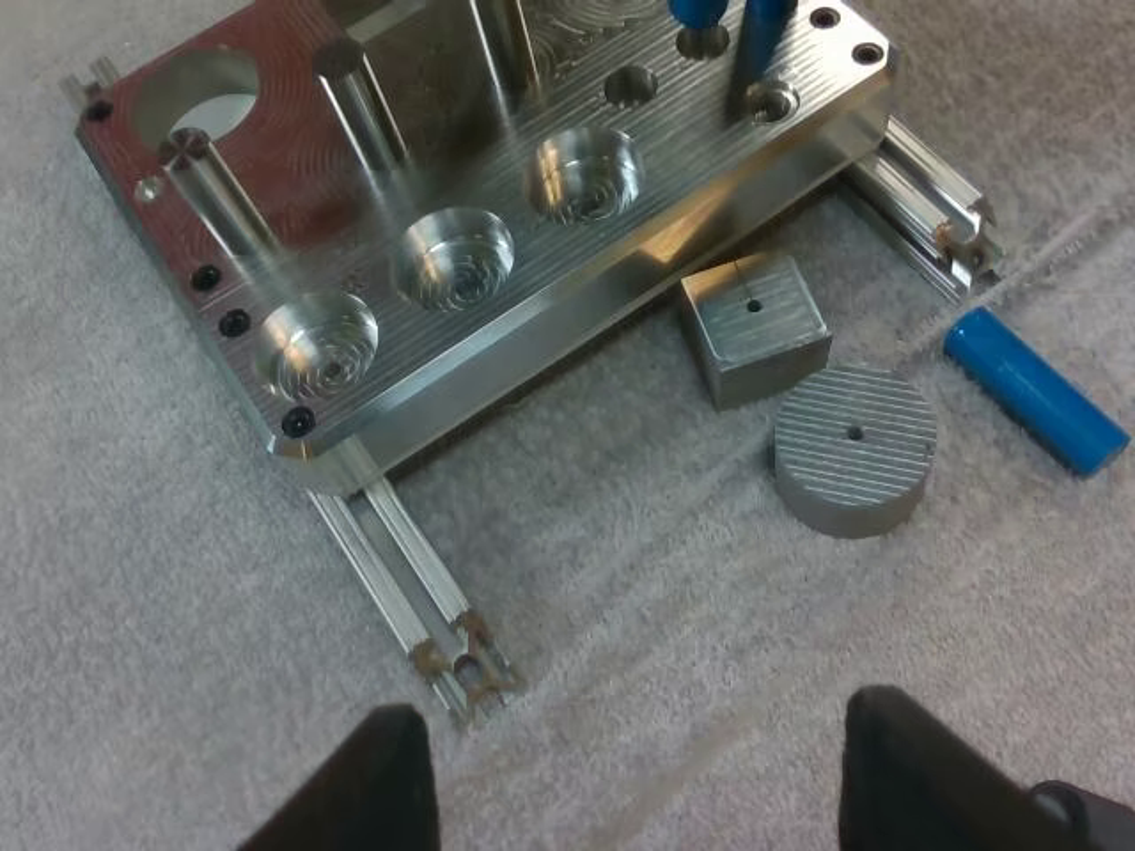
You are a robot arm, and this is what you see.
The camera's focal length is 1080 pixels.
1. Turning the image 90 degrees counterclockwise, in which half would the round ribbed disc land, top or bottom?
top
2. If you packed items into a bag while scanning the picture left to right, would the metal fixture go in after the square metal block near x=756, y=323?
no
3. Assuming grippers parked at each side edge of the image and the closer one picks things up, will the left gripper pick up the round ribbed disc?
no
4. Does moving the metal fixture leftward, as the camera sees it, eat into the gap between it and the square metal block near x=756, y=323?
no
